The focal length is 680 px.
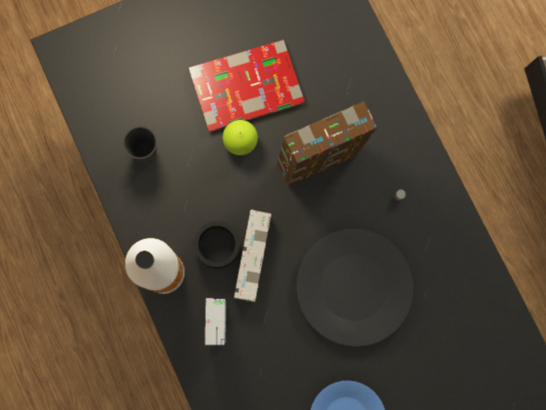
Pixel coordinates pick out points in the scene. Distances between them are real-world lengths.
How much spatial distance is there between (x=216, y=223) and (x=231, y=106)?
0.863 ft

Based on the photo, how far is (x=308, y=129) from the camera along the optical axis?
1.270 metres

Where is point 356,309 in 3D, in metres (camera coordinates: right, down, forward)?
(0.174, 0.219, 1.435)

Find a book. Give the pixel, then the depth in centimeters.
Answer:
[246, 85], 149.3 centimeters

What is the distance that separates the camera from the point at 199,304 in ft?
4.670

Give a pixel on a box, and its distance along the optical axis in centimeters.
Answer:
(326, 143), 126.8 centimeters

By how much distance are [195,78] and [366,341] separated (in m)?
0.668

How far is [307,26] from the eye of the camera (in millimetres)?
1539

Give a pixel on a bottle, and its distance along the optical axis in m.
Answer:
(154, 266), 1.150 m

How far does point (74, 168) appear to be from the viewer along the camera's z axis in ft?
7.049

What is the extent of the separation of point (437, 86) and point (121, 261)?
1163 mm

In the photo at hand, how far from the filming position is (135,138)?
143.2 cm

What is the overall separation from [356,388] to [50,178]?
4.051 ft

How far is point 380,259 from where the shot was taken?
145.2 cm

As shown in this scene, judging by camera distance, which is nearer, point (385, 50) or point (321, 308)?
point (321, 308)

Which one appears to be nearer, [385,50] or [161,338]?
[161,338]

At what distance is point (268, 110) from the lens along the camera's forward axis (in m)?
1.486

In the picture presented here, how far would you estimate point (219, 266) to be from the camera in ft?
4.563

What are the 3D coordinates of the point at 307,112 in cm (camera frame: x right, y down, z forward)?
(7.5, -20.3, 150.6)
